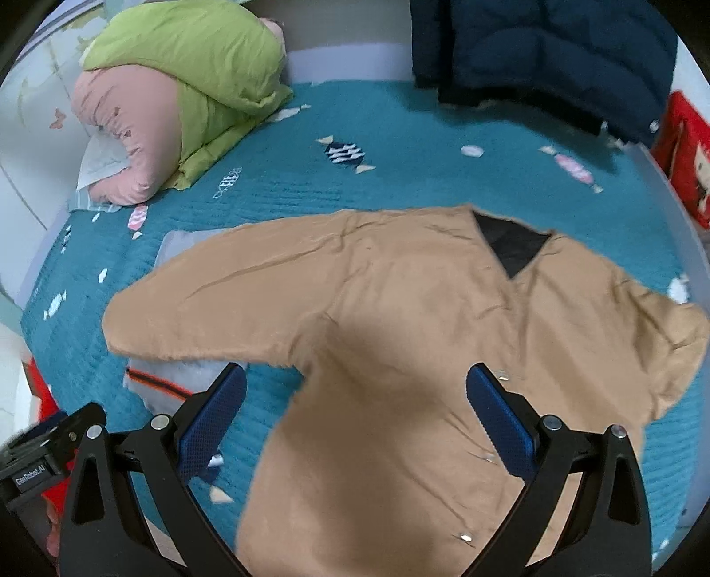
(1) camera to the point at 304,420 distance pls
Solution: 21.6 cm
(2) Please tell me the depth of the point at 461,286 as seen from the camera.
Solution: 30.5 cm
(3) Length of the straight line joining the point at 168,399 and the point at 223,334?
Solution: 12.8 cm
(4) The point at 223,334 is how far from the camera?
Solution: 27.8 cm
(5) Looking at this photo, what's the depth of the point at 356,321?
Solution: 29.7 cm
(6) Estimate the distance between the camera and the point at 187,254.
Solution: 33.9 cm
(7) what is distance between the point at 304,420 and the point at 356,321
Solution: 12.2 cm
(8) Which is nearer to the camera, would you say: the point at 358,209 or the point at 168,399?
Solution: The point at 168,399
